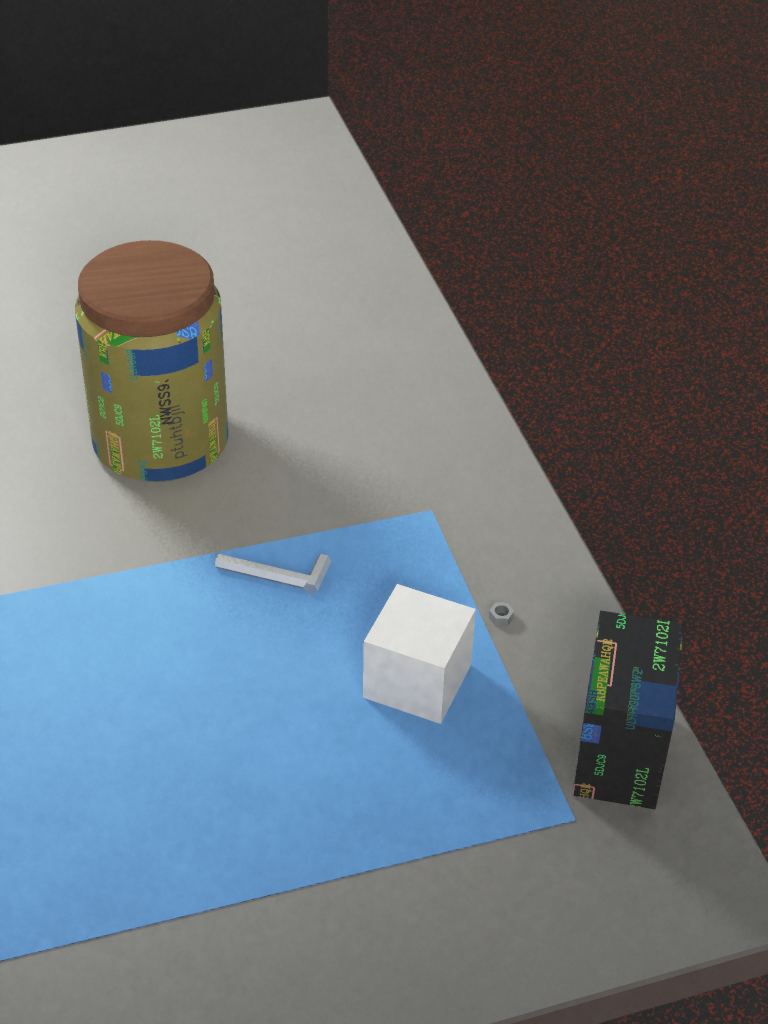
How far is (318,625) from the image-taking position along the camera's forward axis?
1.017m

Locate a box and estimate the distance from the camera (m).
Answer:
[629,709], 0.876 m

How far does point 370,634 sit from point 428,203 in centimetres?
161.8

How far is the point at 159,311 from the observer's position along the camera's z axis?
101.6cm

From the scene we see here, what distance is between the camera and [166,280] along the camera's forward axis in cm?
103.8

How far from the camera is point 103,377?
1.047 m

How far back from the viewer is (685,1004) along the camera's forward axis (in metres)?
1.565

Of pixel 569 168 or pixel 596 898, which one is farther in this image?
pixel 569 168

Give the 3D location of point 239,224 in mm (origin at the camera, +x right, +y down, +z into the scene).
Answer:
(-110, -218, 1312)

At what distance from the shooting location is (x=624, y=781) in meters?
0.915

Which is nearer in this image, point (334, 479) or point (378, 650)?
point (378, 650)

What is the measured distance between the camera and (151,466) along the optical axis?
1087mm

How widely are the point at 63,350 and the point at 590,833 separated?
1.705 ft

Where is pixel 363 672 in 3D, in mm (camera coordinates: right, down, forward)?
(-11, 89, 963)

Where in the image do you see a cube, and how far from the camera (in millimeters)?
(418, 653), 939 millimeters

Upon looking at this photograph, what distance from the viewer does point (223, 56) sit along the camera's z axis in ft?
8.190

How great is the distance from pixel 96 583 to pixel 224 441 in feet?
0.451

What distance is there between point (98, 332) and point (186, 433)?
88mm

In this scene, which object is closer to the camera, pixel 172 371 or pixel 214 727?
pixel 214 727
